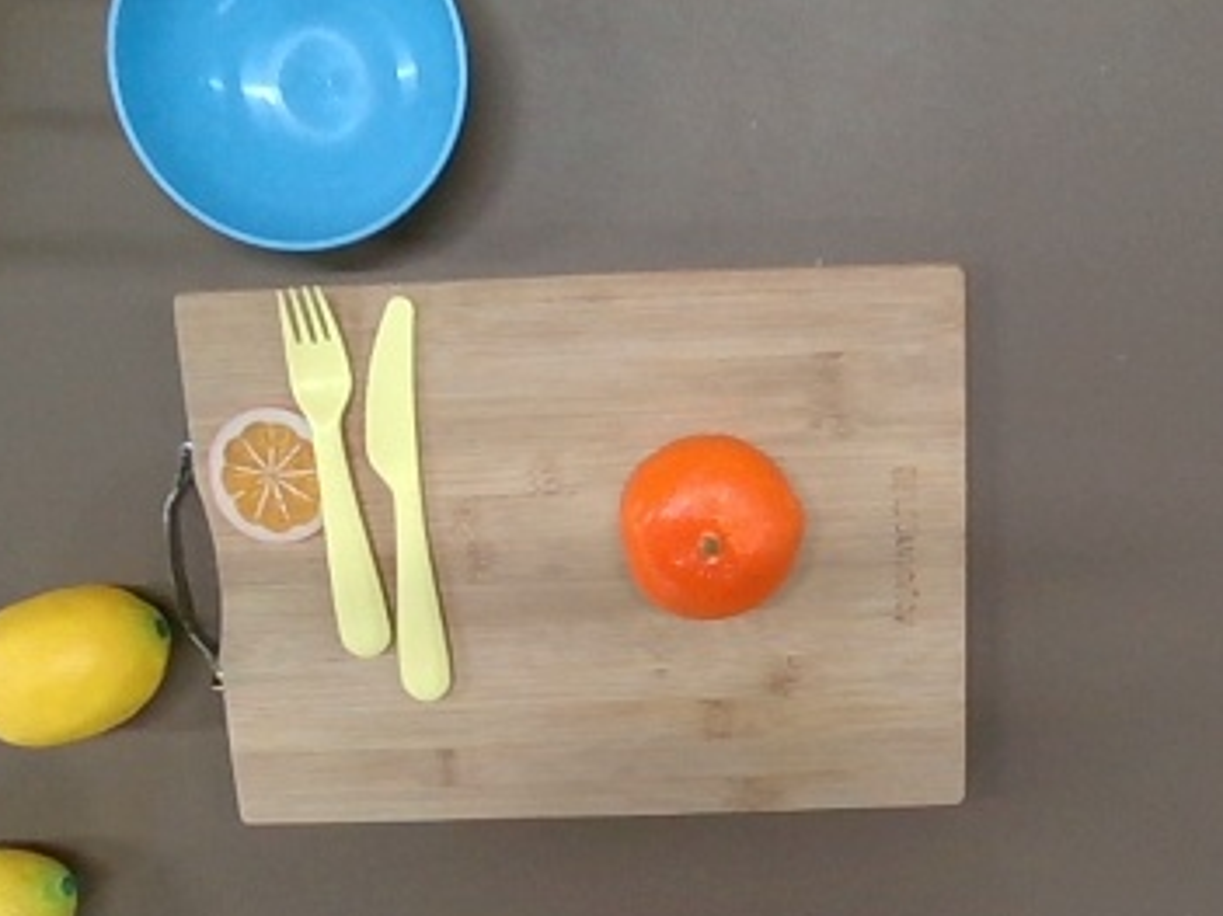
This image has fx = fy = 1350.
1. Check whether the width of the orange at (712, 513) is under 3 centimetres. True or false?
false
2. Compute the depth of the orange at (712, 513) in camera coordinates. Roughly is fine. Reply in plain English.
The estimated depth of the orange at (712, 513) from the camera is 52 centimetres.
